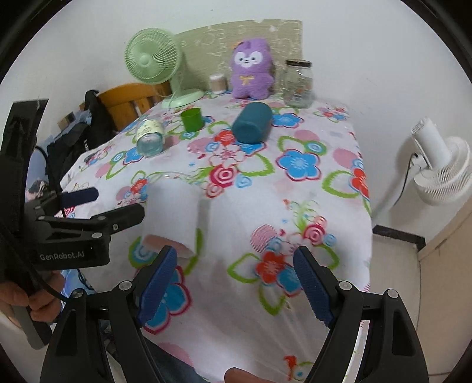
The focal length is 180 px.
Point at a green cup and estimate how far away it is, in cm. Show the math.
Position in the image: (192, 120)
Endpoints: (182, 123), (202, 117)
Size in the image = √((202 - 182)² + (123 - 117)²) = 21 px
Real size ≈ 4.8 cm
Distance from the camera = focal length · real size / size in the image = 180 · 4.8 / 21 = 41.1 cm
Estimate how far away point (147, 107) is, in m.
0.765
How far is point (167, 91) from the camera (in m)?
0.672
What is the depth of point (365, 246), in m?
0.184
